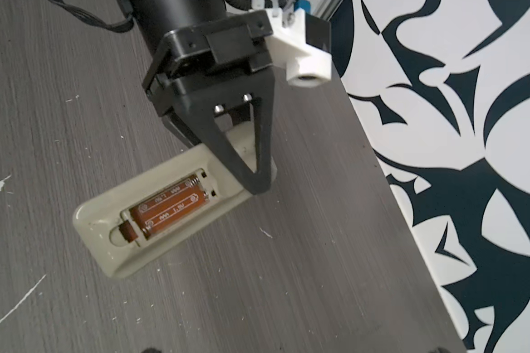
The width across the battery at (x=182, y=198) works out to 0.02 m.
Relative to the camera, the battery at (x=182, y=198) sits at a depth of 0.20 m.
